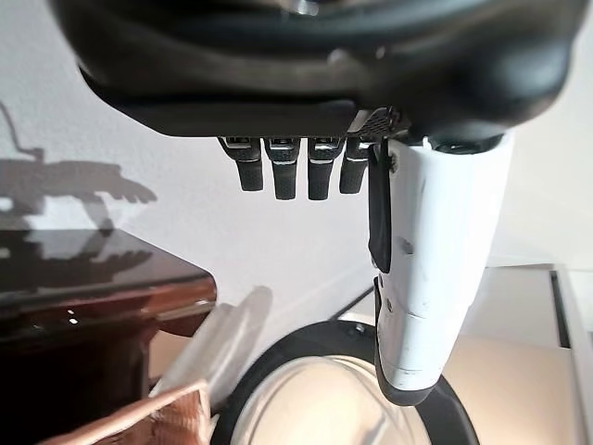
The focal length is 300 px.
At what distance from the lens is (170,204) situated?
716 mm

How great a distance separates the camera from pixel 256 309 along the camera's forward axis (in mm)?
909

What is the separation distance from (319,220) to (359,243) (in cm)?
32.2

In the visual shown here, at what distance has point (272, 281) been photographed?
0.961 m

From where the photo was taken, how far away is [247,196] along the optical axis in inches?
34.89

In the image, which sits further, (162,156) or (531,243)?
(531,243)

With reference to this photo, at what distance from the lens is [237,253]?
86.1cm

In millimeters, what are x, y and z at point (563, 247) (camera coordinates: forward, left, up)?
(1477, -1312, -157)

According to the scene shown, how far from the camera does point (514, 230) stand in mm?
1487

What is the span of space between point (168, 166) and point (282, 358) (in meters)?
0.503

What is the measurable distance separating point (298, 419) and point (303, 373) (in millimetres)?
83

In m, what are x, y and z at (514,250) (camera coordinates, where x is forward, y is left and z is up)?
(1.519, -1.090, -0.175)

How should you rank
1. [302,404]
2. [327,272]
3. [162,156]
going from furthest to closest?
1. [327,272]
2. [162,156]
3. [302,404]

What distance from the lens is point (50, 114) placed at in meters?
0.544

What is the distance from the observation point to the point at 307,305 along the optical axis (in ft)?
3.561

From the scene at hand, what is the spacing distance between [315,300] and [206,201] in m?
0.579

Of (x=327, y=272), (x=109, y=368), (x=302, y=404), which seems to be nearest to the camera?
(x=109, y=368)

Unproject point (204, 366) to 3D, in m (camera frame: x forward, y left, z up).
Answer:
(0.776, 0.260, -0.393)

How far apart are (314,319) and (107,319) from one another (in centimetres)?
90.2

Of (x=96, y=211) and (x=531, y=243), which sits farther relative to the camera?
(x=531, y=243)

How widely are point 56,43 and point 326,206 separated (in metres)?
0.880

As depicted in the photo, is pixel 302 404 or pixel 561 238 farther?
pixel 561 238

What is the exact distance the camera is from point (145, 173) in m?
0.673
